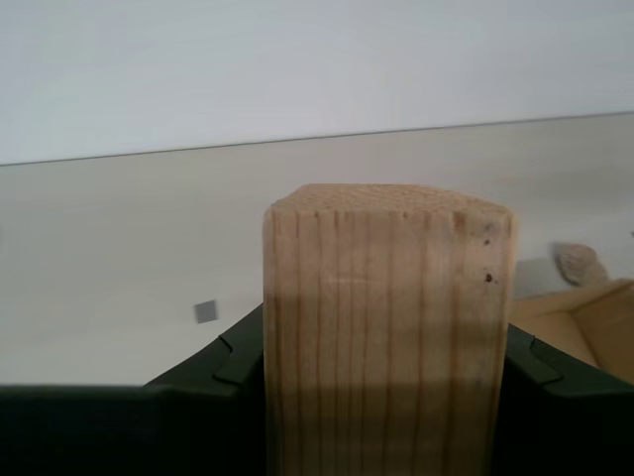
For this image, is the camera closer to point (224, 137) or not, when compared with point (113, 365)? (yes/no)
No
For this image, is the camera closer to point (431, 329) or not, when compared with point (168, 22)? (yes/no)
Yes
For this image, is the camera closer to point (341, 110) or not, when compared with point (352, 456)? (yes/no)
No
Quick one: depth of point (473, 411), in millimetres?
Point (473, 411) lies at roughly 67 mm from the camera.
